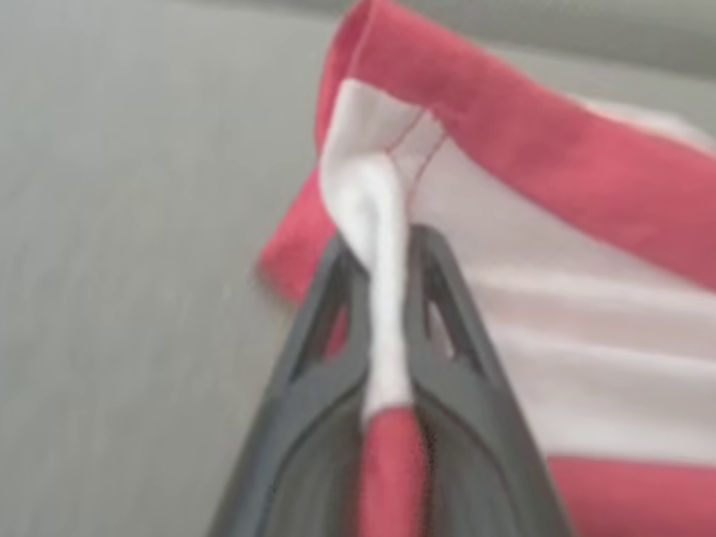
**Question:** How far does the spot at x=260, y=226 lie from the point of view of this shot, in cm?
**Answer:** Approximately 26.2 cm.

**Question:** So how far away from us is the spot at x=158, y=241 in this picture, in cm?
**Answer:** Approximately 24.9 cm.

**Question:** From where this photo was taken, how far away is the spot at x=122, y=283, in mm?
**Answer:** Approximately 234 mm.

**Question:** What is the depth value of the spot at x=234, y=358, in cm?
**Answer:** Approximately 22.3 cm.

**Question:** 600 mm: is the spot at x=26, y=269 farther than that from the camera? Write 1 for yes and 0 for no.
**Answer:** 0

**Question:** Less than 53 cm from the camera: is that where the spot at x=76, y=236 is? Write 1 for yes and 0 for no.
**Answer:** 1

